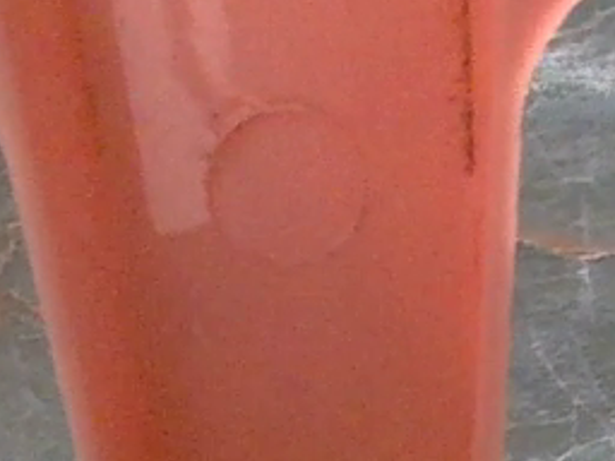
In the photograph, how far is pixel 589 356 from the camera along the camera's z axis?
122 millimetres

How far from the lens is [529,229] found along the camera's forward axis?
0.110m

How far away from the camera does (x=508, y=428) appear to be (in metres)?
0.130

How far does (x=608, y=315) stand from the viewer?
0.119 meters

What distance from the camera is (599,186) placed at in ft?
0.352

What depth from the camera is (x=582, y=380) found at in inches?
4.92

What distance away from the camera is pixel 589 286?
4.55 inches
